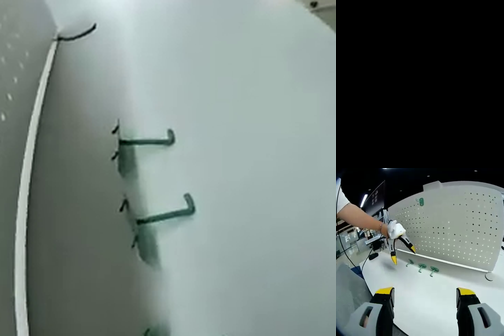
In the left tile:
Prompt: If I'm looking through this camera, how far away is point (279, 67)?
Response: Approximately 259 millimeters.

Prompt: Based on this photo, what's the distance between the white table at (326, 198) and point (279, 166)?
Response: The distance is about 40 millimeters.

Prompt: Which has the larger depth value, point (279, 166) or point (78, 295)?
Response: Point (279, 166) is the more distant one.

Prompt: Depth estimate for point (181, 231), please.
Response: 175 millimeters or so.

